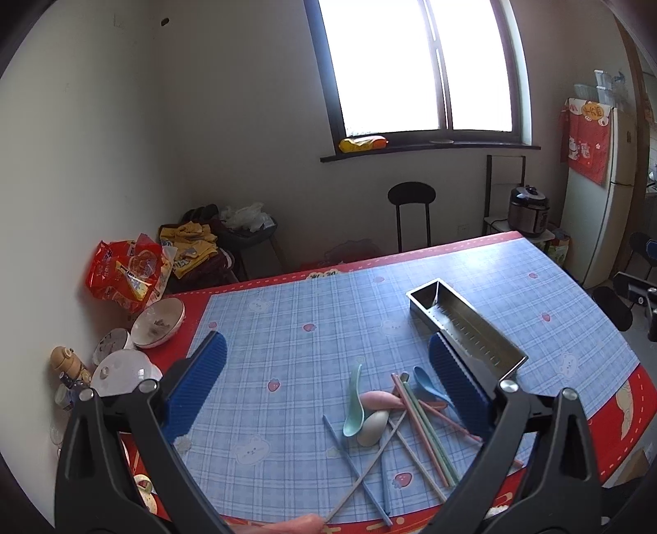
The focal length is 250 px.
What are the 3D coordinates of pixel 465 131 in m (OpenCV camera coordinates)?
(0.904, -0.875, 1.318)

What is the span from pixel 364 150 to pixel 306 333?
104.4 cm

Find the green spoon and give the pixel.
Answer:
(354, 405)

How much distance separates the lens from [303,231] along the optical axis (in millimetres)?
1442

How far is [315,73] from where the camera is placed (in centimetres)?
102.5

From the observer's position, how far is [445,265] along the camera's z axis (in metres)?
0.664

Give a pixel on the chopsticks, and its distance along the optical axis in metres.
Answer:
(426,435), 0.303 metres

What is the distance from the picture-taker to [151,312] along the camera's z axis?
2.124ft

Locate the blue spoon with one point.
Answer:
(426, 384)

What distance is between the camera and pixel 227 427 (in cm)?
36.9

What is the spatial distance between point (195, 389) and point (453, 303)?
21.74 inches

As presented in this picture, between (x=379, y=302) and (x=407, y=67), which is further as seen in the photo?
(x=407, y=67)

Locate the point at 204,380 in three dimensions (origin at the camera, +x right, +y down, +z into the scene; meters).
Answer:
(-0.049, 0.046, 0.085)

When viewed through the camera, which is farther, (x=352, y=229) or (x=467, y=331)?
(x=352, y=229)

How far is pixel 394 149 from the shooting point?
1.234 meters

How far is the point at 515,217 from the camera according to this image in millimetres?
1223

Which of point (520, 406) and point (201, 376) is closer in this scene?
point (520, 406)

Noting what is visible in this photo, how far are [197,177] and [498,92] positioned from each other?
2065mm

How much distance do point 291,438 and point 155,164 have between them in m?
1.227

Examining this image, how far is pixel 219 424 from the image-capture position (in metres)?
0.376
